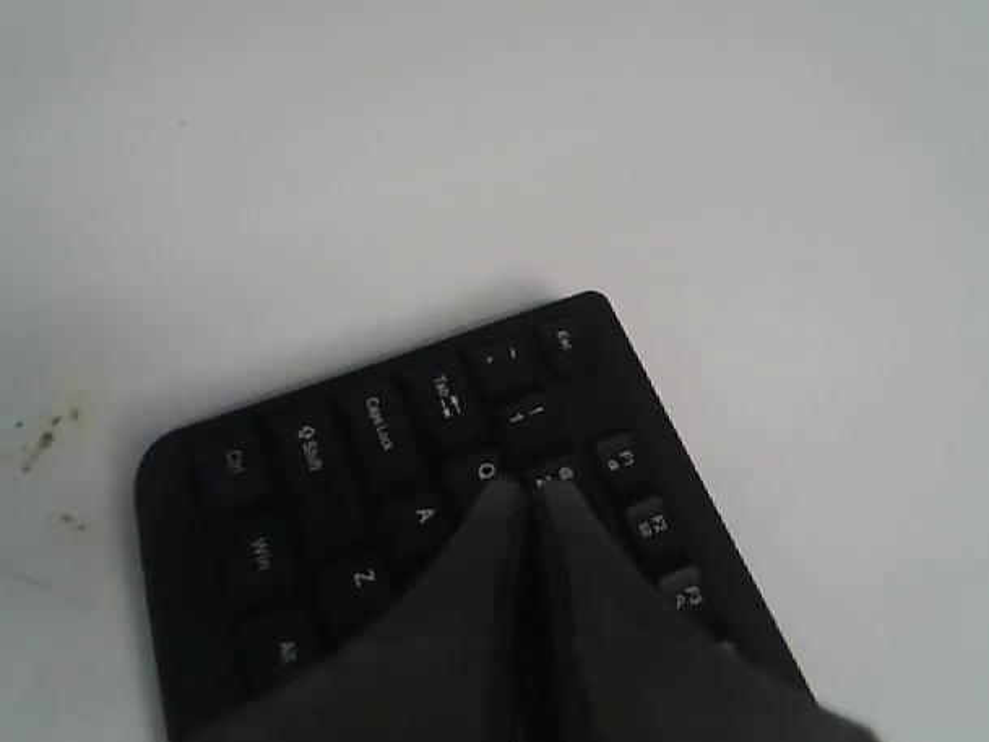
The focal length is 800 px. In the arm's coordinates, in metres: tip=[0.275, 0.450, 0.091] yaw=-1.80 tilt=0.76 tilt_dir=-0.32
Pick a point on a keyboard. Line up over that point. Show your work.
Keyboard: at (244, 487)
Going straight down, the gripper lands at: (482, 631)
Offset right in the image ≈ -0.063 m
Offset up in the image ≈ 0.033 m
Image right, in the arm's axes = (cos(yaw), sin(yaw)) = (cos(-1.80), sin(-1.80)) = (-0.227, -0.974)
Image up, in the arm's axes = (-sin(yaw), cos(yaw)) = (0.974, -0.227)
Move = offset right × image right + offset up × image up = -0.063 × (-0.227, -0.974) + 0.033 × (0.974, -0.227) = (0.046, 0.054) m
Target = tip + move = (0.275, 0.450) + (0.046, 0.054) = (0.321, 0.504) m
Distance to move = √(0.046² + 0.054²) = 0.071 m
Lined up already (within 0.02 m)? 0.071 ≥ 0.02, so no
